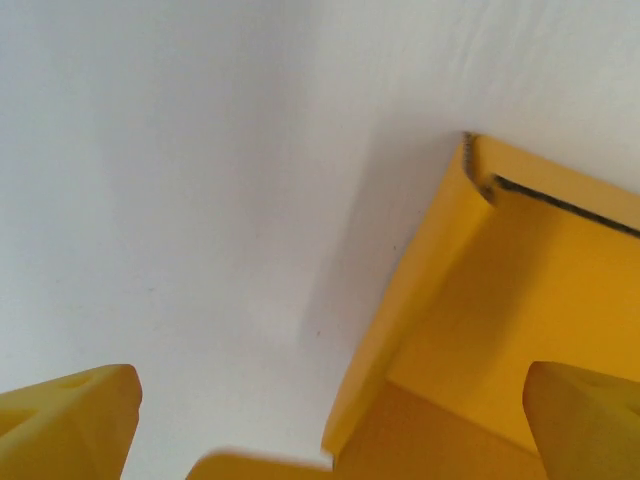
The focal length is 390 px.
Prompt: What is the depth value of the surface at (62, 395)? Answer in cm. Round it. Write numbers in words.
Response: eight centimetres

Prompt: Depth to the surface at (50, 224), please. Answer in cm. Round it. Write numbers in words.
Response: nineteen centimetres

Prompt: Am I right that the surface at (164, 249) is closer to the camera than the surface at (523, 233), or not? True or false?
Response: false

